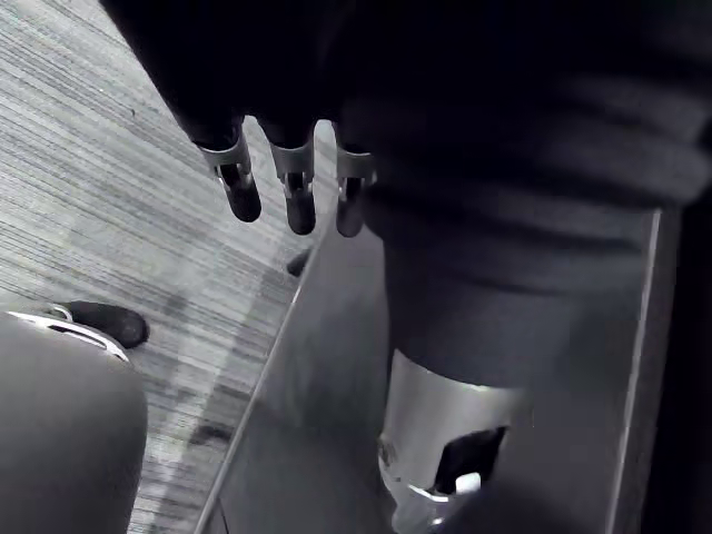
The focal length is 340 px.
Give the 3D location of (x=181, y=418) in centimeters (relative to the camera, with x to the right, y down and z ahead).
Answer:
(-29.2, 22.9, 54.2)

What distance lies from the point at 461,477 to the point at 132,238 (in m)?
0.587

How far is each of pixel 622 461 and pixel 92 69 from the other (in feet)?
2.385

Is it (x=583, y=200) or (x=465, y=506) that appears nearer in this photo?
(x=583, y=200)

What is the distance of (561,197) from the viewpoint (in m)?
0.055

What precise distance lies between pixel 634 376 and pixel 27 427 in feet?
0.655

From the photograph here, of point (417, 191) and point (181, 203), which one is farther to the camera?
point (181, 203)

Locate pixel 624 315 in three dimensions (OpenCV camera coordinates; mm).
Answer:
(69, 10, 90)

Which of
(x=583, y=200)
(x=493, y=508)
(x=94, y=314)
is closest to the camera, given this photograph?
(x=583, y=200)

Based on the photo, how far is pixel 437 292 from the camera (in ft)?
0.222

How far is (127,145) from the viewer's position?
0.525 metres

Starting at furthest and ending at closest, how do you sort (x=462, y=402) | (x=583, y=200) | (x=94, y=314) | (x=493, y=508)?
(x=94, y=314)
(x=493, y=508)
(x=462, y=402)
(x=583, y=200)

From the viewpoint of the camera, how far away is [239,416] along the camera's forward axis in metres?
0.586

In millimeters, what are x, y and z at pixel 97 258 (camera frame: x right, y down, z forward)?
(-393, -25, 499)

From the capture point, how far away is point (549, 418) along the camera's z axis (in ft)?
0.313

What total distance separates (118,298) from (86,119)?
26.9 cm

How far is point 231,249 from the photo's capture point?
59.6 centimetres

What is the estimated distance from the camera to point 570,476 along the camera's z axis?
8.5 centimetres

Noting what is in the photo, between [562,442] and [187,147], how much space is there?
0.646 m

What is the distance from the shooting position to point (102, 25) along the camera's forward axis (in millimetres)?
515

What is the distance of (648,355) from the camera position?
8.1cm

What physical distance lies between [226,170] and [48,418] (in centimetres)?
12.1

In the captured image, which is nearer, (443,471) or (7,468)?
(443,471)
